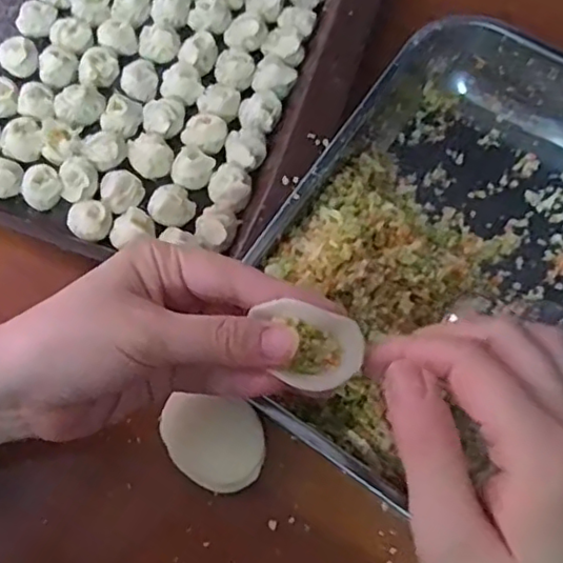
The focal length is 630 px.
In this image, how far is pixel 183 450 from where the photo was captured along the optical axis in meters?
0.312

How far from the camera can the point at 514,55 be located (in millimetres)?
388

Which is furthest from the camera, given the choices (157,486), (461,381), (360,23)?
(360,23)

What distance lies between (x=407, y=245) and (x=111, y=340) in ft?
0.556

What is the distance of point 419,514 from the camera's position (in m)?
0.230

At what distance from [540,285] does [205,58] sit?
230 millimetres

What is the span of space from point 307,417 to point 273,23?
0.804 ft

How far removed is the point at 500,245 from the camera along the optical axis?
377 millimetres

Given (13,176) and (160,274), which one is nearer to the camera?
(160,274)

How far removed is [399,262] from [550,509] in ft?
0.462

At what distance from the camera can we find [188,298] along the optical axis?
10.55 inches

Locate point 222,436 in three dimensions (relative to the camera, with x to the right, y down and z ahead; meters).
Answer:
(-0.030, 0.075, 0.310)

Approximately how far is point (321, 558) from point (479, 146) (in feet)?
0.816

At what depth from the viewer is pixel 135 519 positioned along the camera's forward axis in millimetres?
318

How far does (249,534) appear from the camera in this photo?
0.318 meters

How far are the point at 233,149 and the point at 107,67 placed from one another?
0.309 ft

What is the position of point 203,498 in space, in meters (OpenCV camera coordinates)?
(-0.040, 0.109, 0.318)

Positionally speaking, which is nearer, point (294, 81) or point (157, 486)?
point (157, 486)

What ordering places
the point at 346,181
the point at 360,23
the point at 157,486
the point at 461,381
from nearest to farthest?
the point at 461,381 < the point at 157,486 < the point at 346,181 < the point at 360,23

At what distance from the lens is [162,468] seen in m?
0.321

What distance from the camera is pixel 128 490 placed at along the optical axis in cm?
32.0

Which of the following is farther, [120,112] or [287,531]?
[120,112]

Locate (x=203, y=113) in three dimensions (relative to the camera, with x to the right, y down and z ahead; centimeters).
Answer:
(-4.7, -10.0, 37.3)
